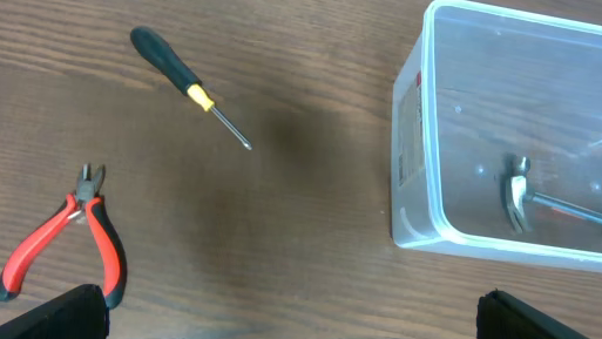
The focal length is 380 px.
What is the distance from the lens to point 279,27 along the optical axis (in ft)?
1.235

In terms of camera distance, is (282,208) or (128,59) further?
(128,59)

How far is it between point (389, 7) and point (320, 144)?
183 millimetres

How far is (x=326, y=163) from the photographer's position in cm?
33.2

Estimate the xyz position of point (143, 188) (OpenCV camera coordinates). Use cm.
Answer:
(-12.5, 1.5, 30.0)

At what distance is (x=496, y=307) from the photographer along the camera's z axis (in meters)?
0.088

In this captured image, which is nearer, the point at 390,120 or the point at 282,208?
the point at 282,208

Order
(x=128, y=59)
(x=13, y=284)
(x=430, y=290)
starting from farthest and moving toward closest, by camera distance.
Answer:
(x=128, y=59) → (x=430, y=290) → (x=13, y=284)

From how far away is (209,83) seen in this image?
0.342 m

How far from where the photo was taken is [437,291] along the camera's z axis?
30.8cm

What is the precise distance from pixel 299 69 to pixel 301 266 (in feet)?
0.598

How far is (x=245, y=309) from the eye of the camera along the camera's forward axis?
0.281 meters

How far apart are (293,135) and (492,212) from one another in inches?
7.43

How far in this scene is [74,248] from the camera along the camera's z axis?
0.277 meters

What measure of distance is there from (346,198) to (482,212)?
0.405ft

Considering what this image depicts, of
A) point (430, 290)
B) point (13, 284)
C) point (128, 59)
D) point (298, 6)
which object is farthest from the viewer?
point (298, 6)

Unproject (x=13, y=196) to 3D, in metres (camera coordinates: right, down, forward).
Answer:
(-0.218, 0.020, 0.282)

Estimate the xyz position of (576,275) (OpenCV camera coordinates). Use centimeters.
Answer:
(24.0, 9.2, 33.2)

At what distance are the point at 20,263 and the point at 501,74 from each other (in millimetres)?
428

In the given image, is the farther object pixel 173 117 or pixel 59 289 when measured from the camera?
pixel 173 117

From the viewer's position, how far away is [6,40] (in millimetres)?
326

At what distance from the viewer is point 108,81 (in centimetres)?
32.7

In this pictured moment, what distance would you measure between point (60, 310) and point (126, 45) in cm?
32.1
